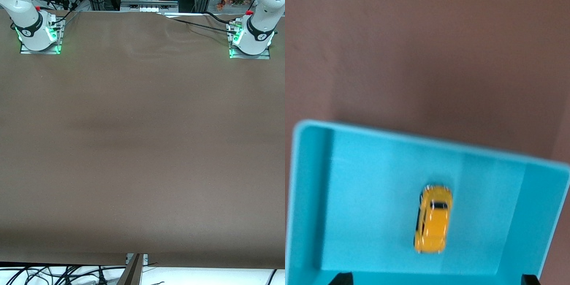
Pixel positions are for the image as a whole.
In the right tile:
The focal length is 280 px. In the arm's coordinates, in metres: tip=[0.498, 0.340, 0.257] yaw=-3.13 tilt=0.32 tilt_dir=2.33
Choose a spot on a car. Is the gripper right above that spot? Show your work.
Car: at (433, 218)
Spot straight below the gripper: (409, 164)
Offset right in the picture ≈ 0.025 m
Offset up in the picture ≈ -0.071 m
Picture right, in the arm's axes = (cos(yaw), sin(yaw)) = (cos(-3.13), sin(-3.13)) = (-1.000, -0.012)
Picture up, in the arm's axes = (-sin(yaw), cos(yaw)) = (0.012, -1.000)
Move = offset right × picture right + offset up × picture up = 0.025 × (-1.000, -0.012) + (-0.071) × (0.012, -1.000) = (-0.026, 0.071) m
New position = tip + move = (0.498, 0.340) + (-0.026, 0.071) = (0.472, 0.411) m
Distance to move = √((-0.026)² + 0.071²) = 0.076 m
Lined up (within 0.02 m)? 0.076 ≥ 0.02, so no
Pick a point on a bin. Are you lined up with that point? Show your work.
Bin: at (305, 213)
Spot straight below the gripper: (409, 164)
Offset right in the picture ≈ -0.123 m
Offset up in the picture ≈ -0.031 m
Picture right, in the arm's axes = (cos(yaw), sin(yaw)) = (cos(-3.13), sin(-3.13)) = (-1.000, -0.012)
Picture up, in the arm's axes = (-sin(yaw), cos(yaw)) = (0.012, -1.000)
Move = offset right × picture right + offset up × picture up = -0.123 × (-1.000, -0.012) + (-0.031) × (0.012, -1.000) = (0.123, 0.032) m
New position = tip + move = (0.498, 0.340) + (0.123, 0.032) = (0.621, 0.372) m
Distance to move = √(0.123² + 0.032²) = 0.127 m
Lined up (within 0.02 m)? 0.127 ≥ 0.02, so no
